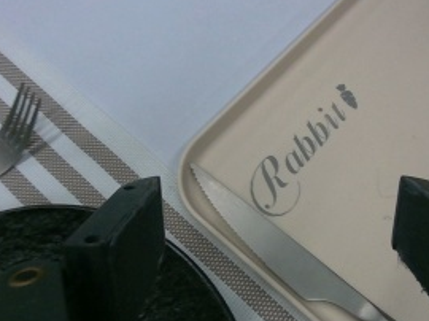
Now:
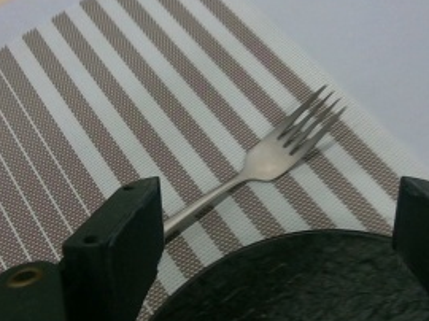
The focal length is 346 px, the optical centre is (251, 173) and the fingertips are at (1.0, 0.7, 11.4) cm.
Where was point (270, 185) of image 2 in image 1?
out of view
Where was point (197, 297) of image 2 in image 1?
out of view
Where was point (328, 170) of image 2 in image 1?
[52, 160]
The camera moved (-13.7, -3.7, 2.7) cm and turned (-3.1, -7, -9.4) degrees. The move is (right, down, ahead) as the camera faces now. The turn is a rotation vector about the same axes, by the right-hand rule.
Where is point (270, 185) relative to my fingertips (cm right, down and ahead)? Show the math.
Same point in image 1: out of view, so can't triangulate
Depth ≈ 19.7 cm
Right of the camera = (x - centre x) · depth / focal length = (270 - 251) · 19.7 / 346 = 1.1 cm
Down from the camera = (y - centre y) · depth / focal length = (185 - 173) · 19.7 / 346 = 0.7 cm
From the fingertips = (right, down, depth) - fingertips = (1.1, 0.7, 19.7) - (1.0, 0.7, 11.4) = (0.1, 0.0, 8.3) cm
If I closed now, would that point be between the fingertips? no
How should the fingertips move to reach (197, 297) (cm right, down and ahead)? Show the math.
Same point in image 1: out of view, so can't triangulate
Depth ≈ 15.7 cm
Right of the camera = (x - centre x) · depth / focal length = (197 - 251) · 15.7 / 346 = -2.5 cm
Down from the camera = (y - centre y) · depth / focal length = (297 - 173) · 15.7 / 346 = 5.6 cm
From the fingertips = (right, down, depth) - fingertips = (-2.5, 5.6, 15.7) - (1.0, 0.7, 11.4) = (-3.5, 4.9, 4.3) cm
If I closed now, would that point be between the fingertips? no
